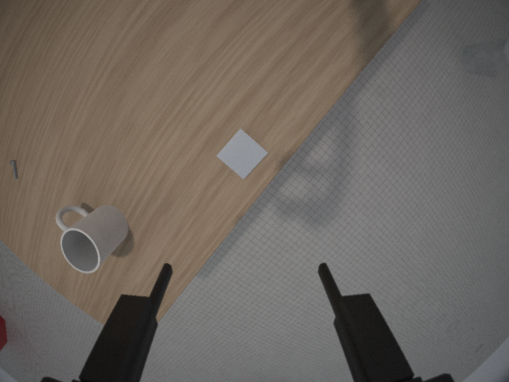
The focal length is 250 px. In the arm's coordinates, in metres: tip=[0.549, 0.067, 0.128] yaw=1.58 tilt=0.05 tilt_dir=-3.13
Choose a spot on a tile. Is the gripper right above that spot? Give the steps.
Tile: pixel (241, 154)
Going straight down, the gripper lands at: (245, 185)
Offset right in the image ≈ -0.005 m
Offset up in the image ≈ 0.043 m
Image right, in the arm's axes = (cos(yaw), sin(yaw)) = (cos(1.58), sin(1.58)) = (-0.009, 1.000)
Image up, in the arm's axes = (-sin(yaw), cos(yaw)) = (-1.000, -0.009)
Move = offset right * image right + offset up * image up = -0.005 * (-0.009, 1.000) + 0.043 * (-1.000, -0.009) = (-0.043, -0.005) m
Goal = tip + move = (0.549, 0.067) + (-0.043, -0.005) = (0.506, 0.062) m
Distance to move = sqrt((-0.043)^2 + (-0.005)^2) = 0.043 m
Lined up (within 0.02 m)? 0.043 >= 0.02, so no
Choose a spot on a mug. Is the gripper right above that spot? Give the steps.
Mug: pixel (98, 230)
Going straight down, the gripper lands at: (245, 185)
Offset right in the image ≈ -0.195 m
Offset up in the image ≈ -0.040 m
Image right, in the arm's axes = (cos(yaw), sin(yaw)) = (cos(1.58), sin(1.58)) = (-0.009, 1.000)
Image up, in the arm's axes = (-sin(yaw), cos(yaw)) = (-1.000, -0.009)
Move = offset right * image right + offset up * image up = -0.195 * (-0.009, 1.000) + (-0.040) * (-1.000, -0.009) = (0.042, -0.195) m
Goal = tip + move = (0.549, 0.067) + (0.042, -0.195) = (0.591, -0.128) m
Distance to move = sqrt(0.042^2 + (-0.195)^2) = 0.199 m
Lined up (within 0.02 m)? 0.199 >= 0.02, so no
